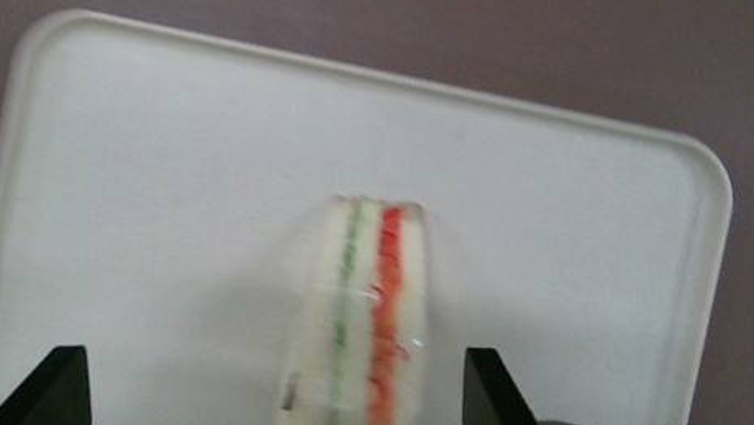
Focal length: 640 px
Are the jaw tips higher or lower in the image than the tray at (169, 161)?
lower
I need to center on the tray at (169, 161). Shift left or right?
left
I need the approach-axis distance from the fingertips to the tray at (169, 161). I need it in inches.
7.0 in
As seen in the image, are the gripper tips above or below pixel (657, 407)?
above
